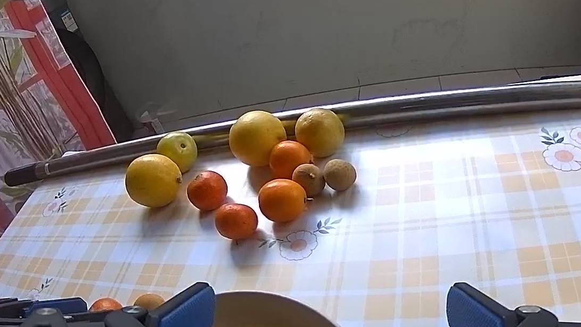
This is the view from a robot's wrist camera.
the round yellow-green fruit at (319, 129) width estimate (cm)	4.7
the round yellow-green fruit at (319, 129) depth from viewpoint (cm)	36.4
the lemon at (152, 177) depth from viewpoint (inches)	14.6
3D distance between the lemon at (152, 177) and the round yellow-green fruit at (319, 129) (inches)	6.8
